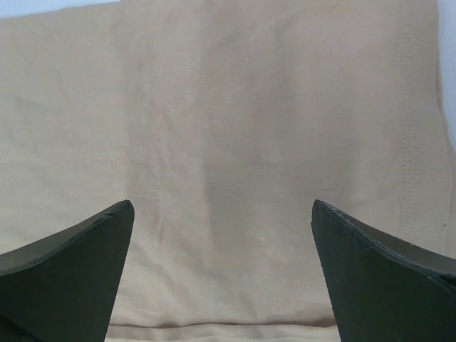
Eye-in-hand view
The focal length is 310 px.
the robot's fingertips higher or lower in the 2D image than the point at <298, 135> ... Lower.
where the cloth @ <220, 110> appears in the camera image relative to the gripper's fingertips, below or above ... Above.
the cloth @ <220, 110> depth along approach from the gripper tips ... 8.4 centimetres.
